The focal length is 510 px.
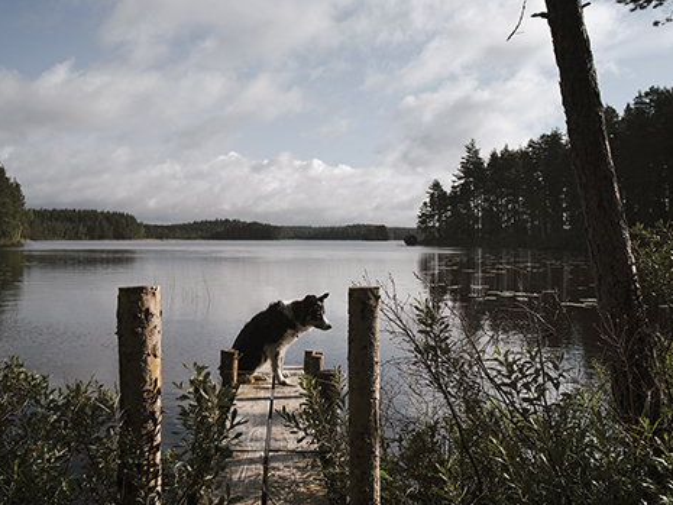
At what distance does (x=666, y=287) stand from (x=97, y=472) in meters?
5.51

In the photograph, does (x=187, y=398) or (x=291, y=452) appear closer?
(x=187, y=398)

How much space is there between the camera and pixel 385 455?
5.38 m

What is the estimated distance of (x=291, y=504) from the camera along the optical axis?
4300mm

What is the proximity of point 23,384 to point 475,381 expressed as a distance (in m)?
3.68

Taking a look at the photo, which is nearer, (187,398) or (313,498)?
(187,398)

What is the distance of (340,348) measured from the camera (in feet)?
42.3

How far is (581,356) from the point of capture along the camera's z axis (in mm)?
11854

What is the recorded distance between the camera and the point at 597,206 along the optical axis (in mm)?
4616

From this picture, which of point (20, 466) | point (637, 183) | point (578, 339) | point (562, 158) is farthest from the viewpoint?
point (562, 158)

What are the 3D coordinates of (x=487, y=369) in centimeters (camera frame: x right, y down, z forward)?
(99, 77, 354)

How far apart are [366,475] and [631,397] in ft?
8.00

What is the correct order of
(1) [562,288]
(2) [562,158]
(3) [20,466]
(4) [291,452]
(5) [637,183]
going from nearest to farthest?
(3) [20,466], (4) [291,452], (1) [562,288], (5) [637,183], (2) [562,158]

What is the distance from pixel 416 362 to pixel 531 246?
221ft

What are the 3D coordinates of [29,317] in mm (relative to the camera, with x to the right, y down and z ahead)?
(-10026, 2117, 15942)

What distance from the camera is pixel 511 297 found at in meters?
20.7

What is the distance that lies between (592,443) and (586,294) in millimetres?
20722

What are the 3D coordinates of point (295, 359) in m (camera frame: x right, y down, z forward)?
(-1.06, 2.65, 12.81)

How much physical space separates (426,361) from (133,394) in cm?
186

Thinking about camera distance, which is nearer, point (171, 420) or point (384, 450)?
point (384, 450)

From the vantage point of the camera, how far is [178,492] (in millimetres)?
2620

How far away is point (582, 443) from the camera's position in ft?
9.79

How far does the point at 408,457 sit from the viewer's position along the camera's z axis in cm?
513
